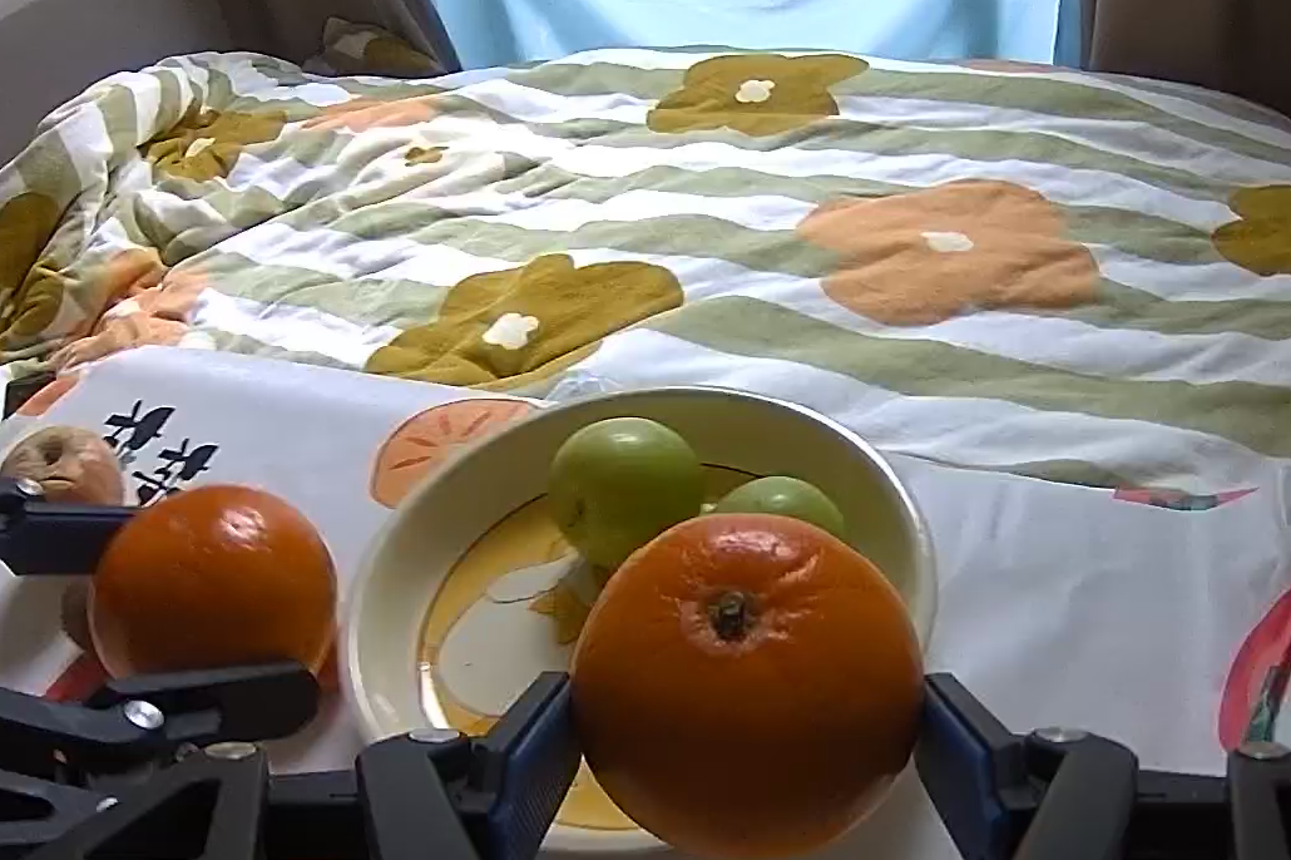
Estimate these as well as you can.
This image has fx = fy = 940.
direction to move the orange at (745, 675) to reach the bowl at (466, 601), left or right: left
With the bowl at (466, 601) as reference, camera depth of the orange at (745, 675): closer.
